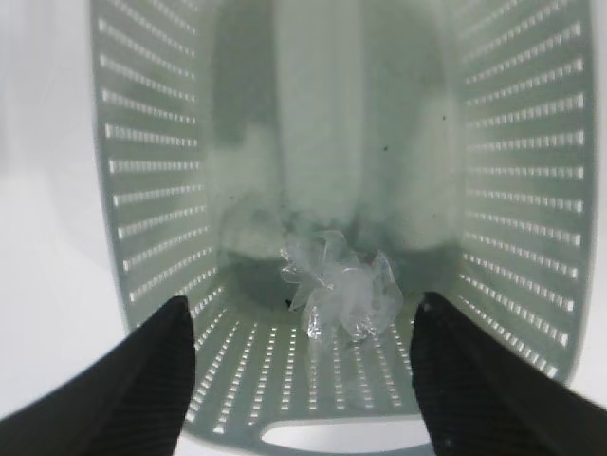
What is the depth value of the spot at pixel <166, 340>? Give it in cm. About 10 cm.
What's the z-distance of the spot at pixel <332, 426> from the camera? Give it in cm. 25 cm from the camera.
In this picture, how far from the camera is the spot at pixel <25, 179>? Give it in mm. It's about 242 mm away.
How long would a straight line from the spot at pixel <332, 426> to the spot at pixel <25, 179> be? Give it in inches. It's about 8 in.
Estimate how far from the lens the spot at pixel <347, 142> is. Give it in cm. The depth is 23 cm.
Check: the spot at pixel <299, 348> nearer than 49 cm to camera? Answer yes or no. yes
